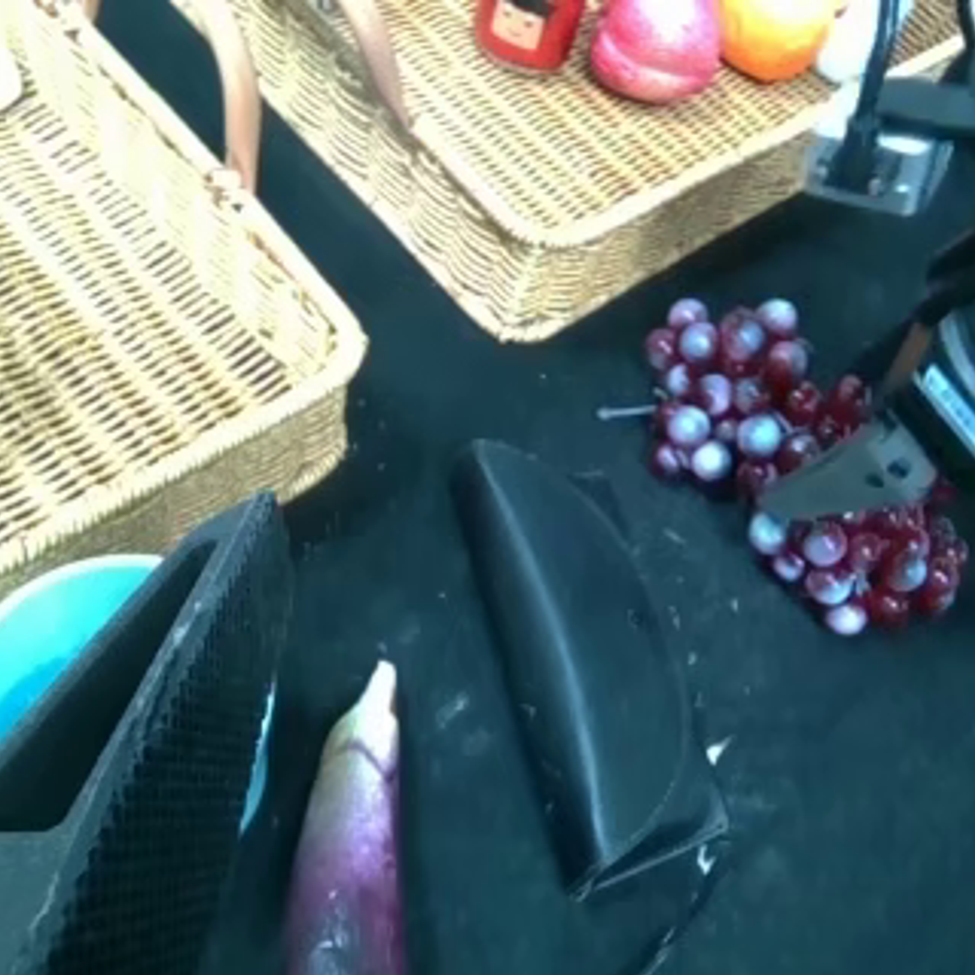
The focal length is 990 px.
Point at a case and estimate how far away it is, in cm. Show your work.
Position in the image: (577, 656)
Edges: (533, 456), (650, 866)
Apparent size = sqrt((650 - 533)^2 + (866 - 456)^2) = 426 px
Real size: about 16.5 cm
Depth = focal length * real size / apparent size = 990 * 16.5 / 426 = 38.3 cm
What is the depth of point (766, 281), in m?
0.54
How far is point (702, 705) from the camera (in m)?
0.41
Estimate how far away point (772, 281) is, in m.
0.54
